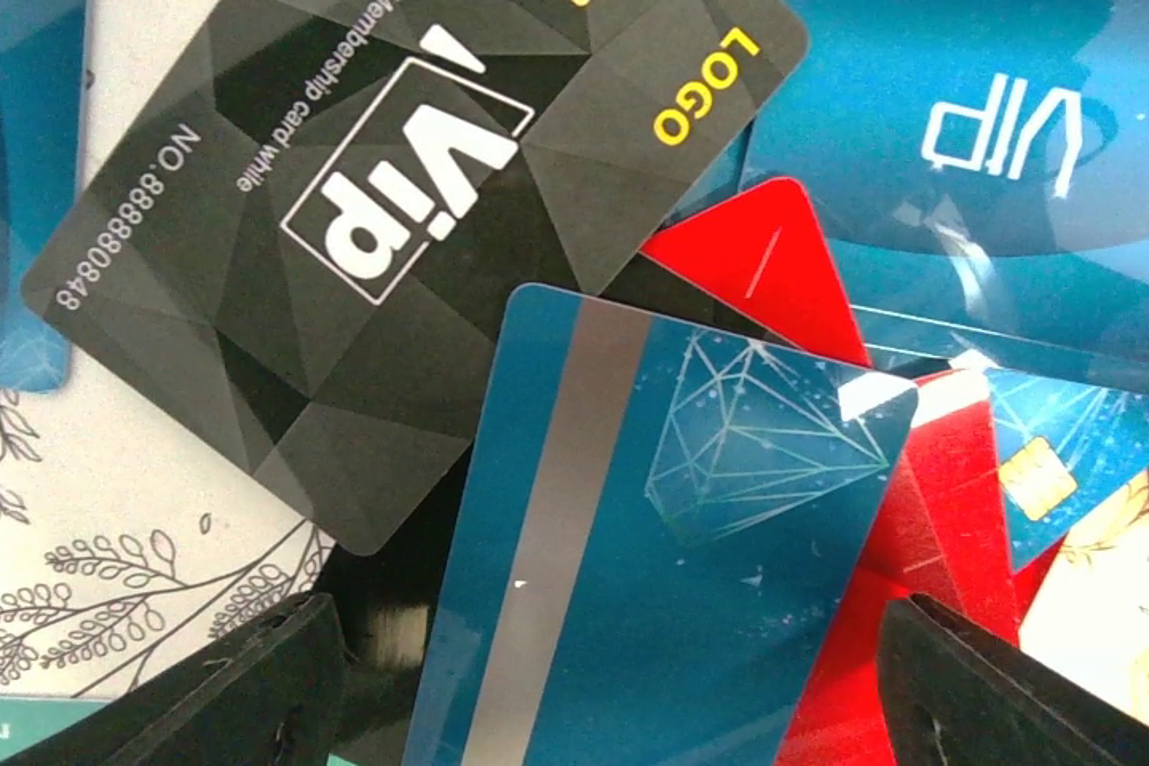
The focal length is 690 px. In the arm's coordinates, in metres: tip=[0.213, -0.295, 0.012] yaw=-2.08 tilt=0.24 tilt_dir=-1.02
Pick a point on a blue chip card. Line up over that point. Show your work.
Blue chip card: pixel (688, 447)
Where the gripper would land: (613, 630)
Offset right in the picture ≈ 0.010 m
Offset up in the picture ≈ 0.026 m
Picture right, in the arm's axes = (cos(yaw), sin(yaw)) = (cos(-2.08), sin(-2.08)) = (-0.487, -0.873)
Picture up, in the arm's axes = (-sin(yaw), cos(yaw)) = (0.873, -0.487)
Move = offset right × picture right + offset up × picture up = 0.010 × (-0.487, -0.873) + 0.026 × (0.873, -0.487) = (0.018, -0.021) m
Goal = tip + move = (0.213, -0.295) + (0.018, -0.021) = (0.231, -0.316) m
Distance to move = √(0.018² + (-0.021)²) = 0.028 m
Already lined up (within 0.02 m)? 0.028 ≥ 0.02, so no
